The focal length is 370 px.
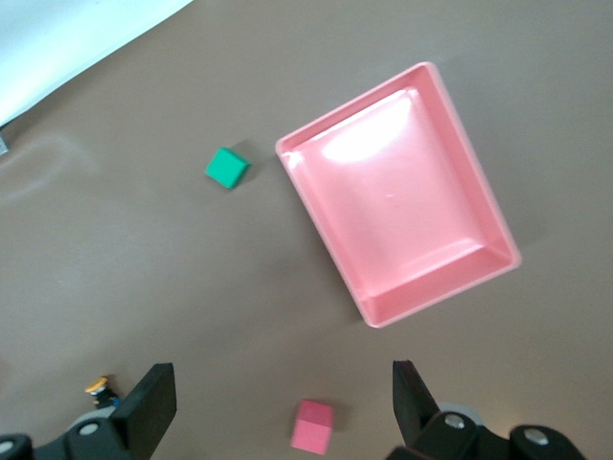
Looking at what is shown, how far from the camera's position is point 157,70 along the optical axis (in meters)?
0.623

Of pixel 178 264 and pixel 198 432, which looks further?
pixel 198 432

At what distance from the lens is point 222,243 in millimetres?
673

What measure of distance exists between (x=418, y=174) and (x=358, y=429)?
1.646 feet

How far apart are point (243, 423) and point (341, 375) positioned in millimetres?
227

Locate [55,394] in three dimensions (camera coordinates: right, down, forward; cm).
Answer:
(-53.2, 34.1, 76.9)

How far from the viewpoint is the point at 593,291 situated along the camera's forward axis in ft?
2.073

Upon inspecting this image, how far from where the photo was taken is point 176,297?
70.1cm

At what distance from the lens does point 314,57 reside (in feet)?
1.960

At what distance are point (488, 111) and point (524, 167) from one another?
0.109 meters

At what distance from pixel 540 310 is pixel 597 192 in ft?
0.713

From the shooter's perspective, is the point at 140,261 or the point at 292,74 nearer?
the point at 292,74

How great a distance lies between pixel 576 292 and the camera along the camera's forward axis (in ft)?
2.083

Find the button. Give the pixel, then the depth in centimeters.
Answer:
(101, 387), 72.6 centimeters

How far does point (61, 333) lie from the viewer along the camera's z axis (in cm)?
73.8

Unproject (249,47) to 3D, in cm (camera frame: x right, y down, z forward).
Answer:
(-9.7, -30.1, 60.3)

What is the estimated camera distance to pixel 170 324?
2.337ft

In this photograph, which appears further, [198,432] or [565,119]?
[198,432]
